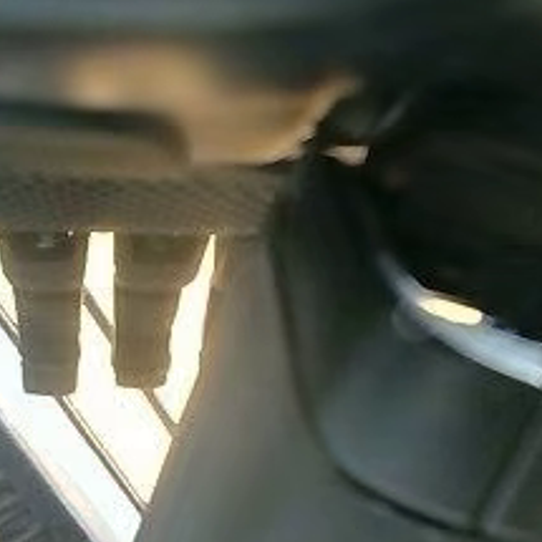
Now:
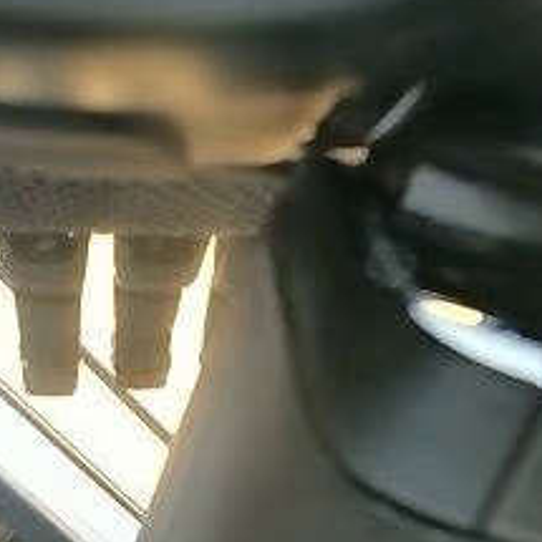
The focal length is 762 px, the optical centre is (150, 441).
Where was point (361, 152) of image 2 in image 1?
on the gripper
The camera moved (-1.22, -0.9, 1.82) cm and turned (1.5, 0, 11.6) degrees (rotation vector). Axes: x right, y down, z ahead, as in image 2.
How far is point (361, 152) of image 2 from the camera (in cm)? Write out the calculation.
Match in image 1: it moves with the camera, so can't triangulate
Depth ~ 5.4 cm
